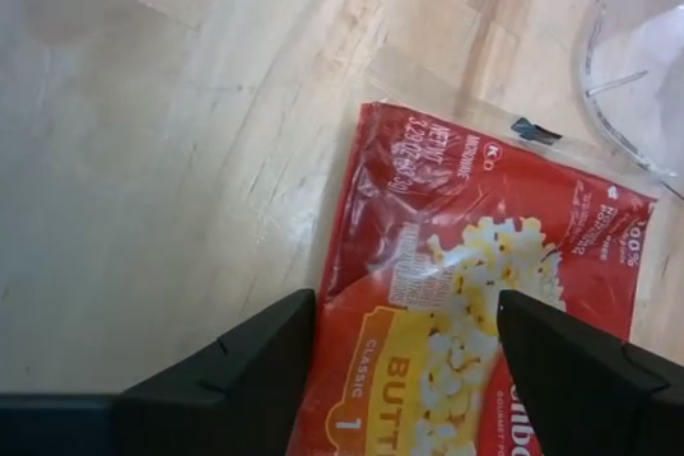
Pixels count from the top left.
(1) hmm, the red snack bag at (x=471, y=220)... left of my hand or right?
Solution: Right.
